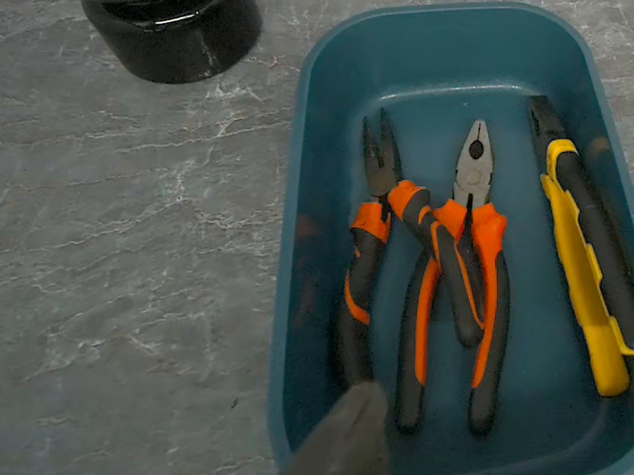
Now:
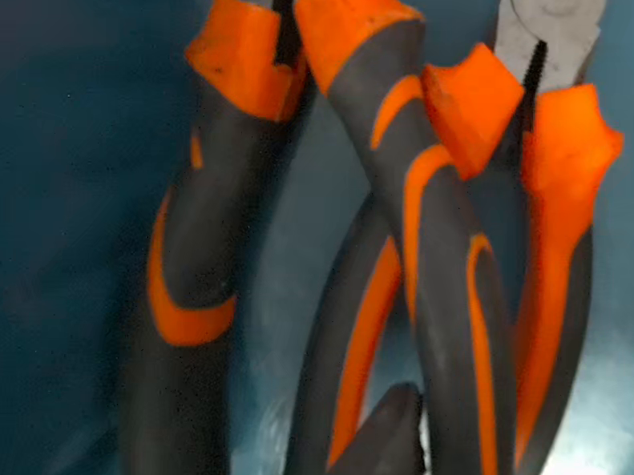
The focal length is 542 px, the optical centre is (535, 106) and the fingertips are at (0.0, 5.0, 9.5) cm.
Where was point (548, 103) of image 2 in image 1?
[476, 212]
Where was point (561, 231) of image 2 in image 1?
[489, 253]
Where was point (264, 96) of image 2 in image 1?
[378, 229]
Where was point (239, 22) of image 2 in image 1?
[369, 209]
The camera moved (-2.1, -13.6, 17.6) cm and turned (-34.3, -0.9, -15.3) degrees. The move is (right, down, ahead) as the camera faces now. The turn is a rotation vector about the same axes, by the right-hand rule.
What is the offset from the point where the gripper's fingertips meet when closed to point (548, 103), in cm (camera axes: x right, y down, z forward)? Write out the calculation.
In image 1: (476, 212)
Lens distortion: small, but non-square pixels can throw off triangulation
Depth by eye ≈ 11.2 cm
Right of the camera = (x - centre x) × depth / focal length = (548 - 535) × 11.2 / 542 = 0.3 cm
Down from the camera = (y - centre y) × depth / focal length = (103 - 106) × 11.2 / 542 = -0.1 cm
From the fingertips = (right, down, depth) - fingertips = (0.3, -0.1, 11.2) - (0.0, 5.0, 9.5) = (0.3, -5.1, 1.7) cm
Between the fingers? no
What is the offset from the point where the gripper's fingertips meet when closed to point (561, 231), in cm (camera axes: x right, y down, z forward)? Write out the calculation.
In image 1: (489, 253)
Lens distortion: small
Without the rotation = (489, 253) rotated by (34.3, 0.9, 15.3) degrees = (504, -95)
Parallax in y = -95 - 231 = -326 px
Pixels from centre = -95 - 106 = -201 px
Depth = (focal length × move down - pixels from centre × move ahead) / parallax = (542 × (-13.6) - (-201) × 17.6) / (-326) = (-7371.2 - (-3537.6)) / (-326) = -3833.6 / (-326) = 11.8 cm
Right of the camera ≈ 0.6 cm
Down from the camera ≈ 2.5 cm
From the fingertips = (right, down, depth) - fingertips = (0.6, 2.5, 11.8) - (0.0, 5.0, 9.5) = (0.6, -2.5, 2.3) cm
Between the fingers? no
